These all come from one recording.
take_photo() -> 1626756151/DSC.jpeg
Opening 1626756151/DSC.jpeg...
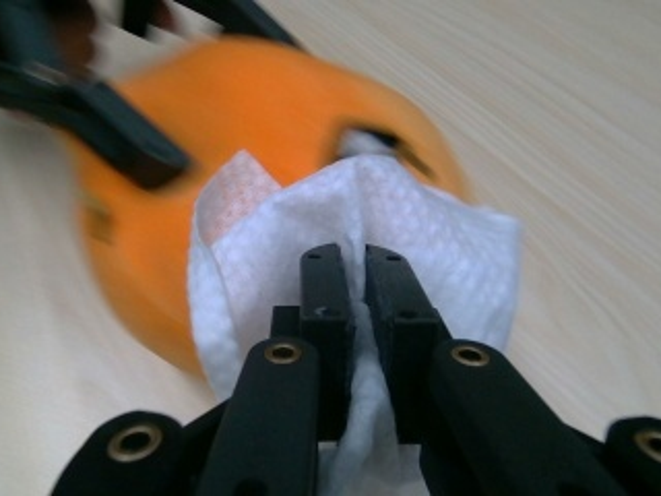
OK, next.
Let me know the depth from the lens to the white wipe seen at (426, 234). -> About 11.4 centimeters.
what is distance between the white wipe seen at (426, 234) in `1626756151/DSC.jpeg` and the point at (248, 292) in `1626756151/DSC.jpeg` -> About 4.6 centimeters.
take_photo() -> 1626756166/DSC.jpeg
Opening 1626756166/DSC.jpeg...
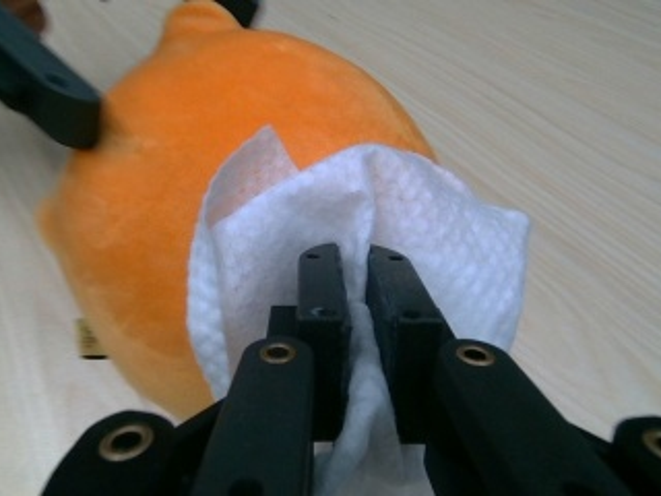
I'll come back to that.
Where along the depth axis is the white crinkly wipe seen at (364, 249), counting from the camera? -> About 10.9 centimeters.
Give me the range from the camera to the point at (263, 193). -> About 10.5 centimeters.
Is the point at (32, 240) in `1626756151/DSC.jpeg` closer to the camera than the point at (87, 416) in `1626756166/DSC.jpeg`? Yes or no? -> No.
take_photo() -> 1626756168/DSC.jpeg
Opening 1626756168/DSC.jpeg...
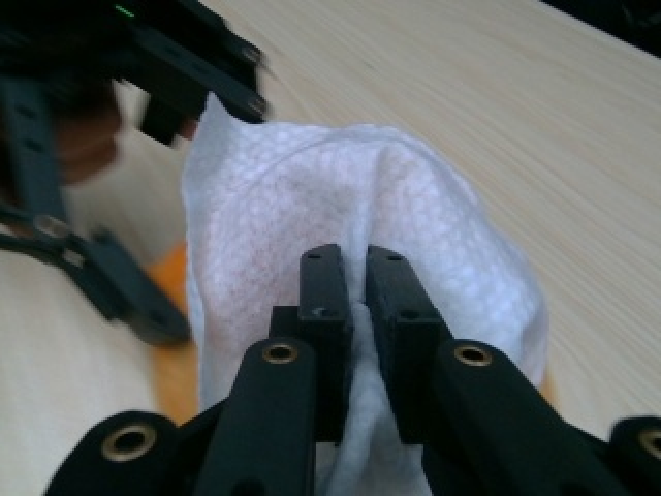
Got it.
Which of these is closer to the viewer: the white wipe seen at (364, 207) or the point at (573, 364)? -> The white wipe seen at (364, 207).
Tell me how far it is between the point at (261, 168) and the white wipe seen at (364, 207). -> About 4.1 centimeters.
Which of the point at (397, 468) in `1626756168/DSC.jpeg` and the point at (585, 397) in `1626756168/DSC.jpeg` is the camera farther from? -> The point at (585, 397) in `1626756168/DSC.jpeg`.
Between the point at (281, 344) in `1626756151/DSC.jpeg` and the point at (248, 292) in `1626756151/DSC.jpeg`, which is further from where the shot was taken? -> The point at (248, 292) in `1626756151/DSC.jpeg`.
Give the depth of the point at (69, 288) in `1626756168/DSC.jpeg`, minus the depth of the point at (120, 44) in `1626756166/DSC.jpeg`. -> -9.8 centimeters.
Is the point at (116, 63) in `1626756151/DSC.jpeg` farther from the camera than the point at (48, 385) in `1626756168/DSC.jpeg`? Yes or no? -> Yes.
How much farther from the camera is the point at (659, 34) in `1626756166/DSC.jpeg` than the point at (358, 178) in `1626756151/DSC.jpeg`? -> 25.9 centimeters.
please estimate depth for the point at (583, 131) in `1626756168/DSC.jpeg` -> About 35.9 centimeters.
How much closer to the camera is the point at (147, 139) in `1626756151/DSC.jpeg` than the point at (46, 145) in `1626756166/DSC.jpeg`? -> 12.6 centimeters.
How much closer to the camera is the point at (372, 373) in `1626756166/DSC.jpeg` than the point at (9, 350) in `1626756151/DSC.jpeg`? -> 9.0 centimeters.
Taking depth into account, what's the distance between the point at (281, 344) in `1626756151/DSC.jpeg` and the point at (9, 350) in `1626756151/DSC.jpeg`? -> About 15.8 centimeters.
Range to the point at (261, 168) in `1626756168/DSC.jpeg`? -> About 14.2 centimeters.
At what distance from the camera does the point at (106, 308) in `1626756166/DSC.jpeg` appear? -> About 12.9 centimeters.
